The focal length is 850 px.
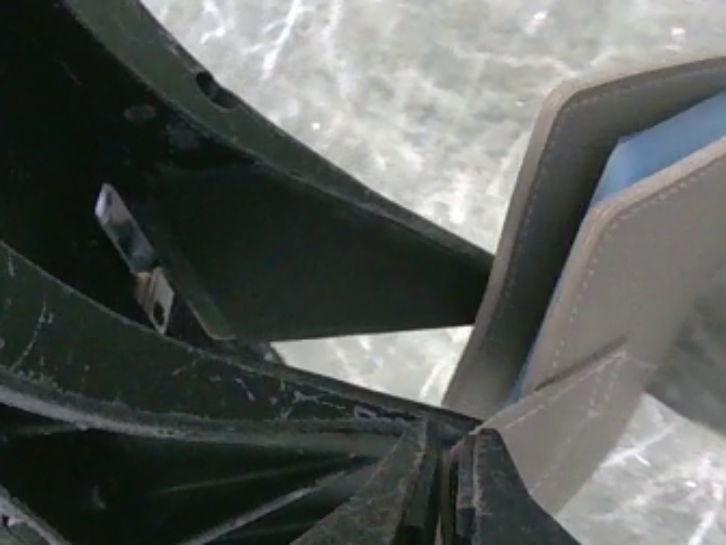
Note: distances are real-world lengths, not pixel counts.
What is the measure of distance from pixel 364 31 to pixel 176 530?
23.5 cm

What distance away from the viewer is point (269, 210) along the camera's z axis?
184mm

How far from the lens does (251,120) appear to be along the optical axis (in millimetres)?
180

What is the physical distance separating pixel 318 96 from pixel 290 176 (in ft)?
0.65

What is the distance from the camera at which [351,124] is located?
352mm

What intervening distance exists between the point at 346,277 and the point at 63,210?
0.06 metres

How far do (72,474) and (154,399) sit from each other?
2.3 centimetres

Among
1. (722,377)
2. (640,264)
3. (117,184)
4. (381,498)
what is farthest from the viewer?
(722,377)

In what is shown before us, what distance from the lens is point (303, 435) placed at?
0.460 feet

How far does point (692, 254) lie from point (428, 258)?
0.187 feet

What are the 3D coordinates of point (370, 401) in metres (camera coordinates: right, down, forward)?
(0.002, 0.023, 0.152)

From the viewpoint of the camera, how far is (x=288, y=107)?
39.0 centimetres

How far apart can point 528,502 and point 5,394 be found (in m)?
0.07

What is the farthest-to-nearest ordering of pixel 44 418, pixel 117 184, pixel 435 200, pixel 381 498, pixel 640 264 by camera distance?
pixel 435 200 → pixel 117 184 → pixel 640 264 → pixel 44 418 → pixel 381 498

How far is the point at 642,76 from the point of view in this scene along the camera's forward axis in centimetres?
15.7

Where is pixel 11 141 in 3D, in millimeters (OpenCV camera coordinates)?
(-61, -23, 161)

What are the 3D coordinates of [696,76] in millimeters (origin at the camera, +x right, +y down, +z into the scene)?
(67, -40, 166)

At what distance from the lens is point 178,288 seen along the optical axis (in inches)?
8.08

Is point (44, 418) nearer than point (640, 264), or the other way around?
point (44, 418)

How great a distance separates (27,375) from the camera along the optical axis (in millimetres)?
118

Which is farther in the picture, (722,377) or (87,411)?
(722,377)

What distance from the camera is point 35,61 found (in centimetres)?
16.3

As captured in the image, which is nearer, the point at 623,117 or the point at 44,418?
the point at 44,418
